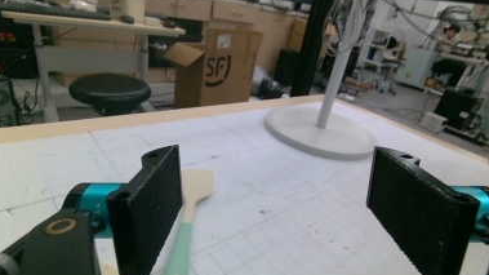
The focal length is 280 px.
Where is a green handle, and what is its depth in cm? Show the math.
Pixel: (176, 271)
Opposite edges: (168, 262), (188, 265)
Span in the image = √((188 - 168)² + (265 - 262)²) = 20 px
True span ≈ 1.5 cm
Distance from the camera = focal length · true span / span in the image = 280 · 1.5 / 20 = 21.0 cm
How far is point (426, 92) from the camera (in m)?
4.36
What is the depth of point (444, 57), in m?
4.37
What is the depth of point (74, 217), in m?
0.06
